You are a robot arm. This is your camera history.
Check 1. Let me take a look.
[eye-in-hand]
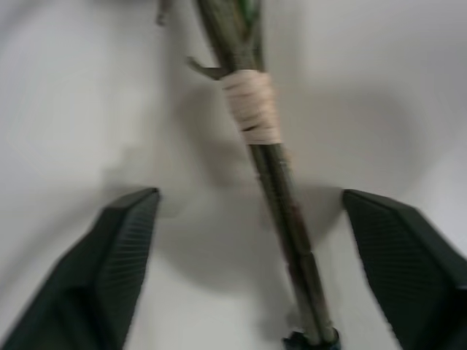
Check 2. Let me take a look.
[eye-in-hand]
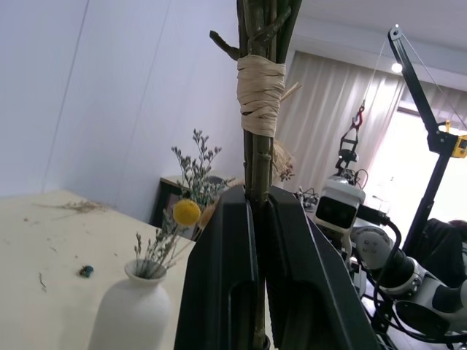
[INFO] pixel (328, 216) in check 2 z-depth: 31.3 cm
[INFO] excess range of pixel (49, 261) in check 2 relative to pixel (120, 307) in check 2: 21.8 cm
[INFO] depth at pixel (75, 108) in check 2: 83.7 cm
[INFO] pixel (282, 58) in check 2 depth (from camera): 8.2 cm
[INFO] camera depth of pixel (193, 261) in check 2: 6.6 cm
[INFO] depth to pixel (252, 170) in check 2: 8.2 cm
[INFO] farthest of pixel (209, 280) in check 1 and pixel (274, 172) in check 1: pixel (209, 280) in check 1
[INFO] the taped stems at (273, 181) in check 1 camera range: 9.0 cm
